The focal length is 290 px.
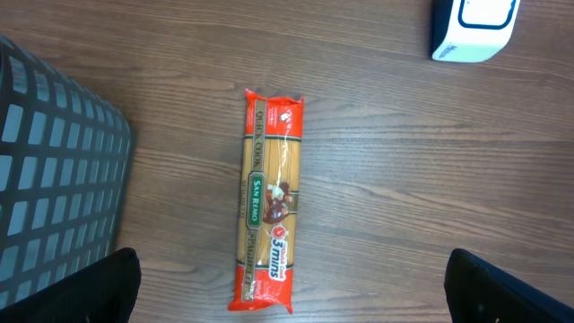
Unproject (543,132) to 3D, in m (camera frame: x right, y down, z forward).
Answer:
(0.401, -0.048, 0.453)

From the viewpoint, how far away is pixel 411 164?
448 mm

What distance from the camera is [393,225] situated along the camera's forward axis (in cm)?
44.4

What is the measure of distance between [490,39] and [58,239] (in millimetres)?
571

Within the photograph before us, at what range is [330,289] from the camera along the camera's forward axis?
43.9 centimetres

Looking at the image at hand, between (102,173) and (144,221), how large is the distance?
0.392ft

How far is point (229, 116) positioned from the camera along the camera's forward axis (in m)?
0.448

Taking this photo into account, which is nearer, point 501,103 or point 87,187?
point 87,187

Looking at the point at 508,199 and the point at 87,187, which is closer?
the point at 87,187

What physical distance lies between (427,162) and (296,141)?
8.16 inches

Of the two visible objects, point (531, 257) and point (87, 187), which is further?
point (531, 257)

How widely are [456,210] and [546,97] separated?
23.1 cm

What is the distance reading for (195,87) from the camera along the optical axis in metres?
0.449

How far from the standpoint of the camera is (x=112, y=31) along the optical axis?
45.2 centimetres

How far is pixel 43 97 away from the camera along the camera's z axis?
23.5 centimetres

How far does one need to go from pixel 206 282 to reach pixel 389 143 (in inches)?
13.77

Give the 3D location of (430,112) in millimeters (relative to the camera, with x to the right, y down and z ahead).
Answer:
(220, -78, 452)

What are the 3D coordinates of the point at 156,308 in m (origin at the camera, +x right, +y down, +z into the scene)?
(-0.199, 0.219, 0.434)

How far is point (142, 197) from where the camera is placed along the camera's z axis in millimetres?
441

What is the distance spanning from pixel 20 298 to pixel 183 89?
313 millimetres

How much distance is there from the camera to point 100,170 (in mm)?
340
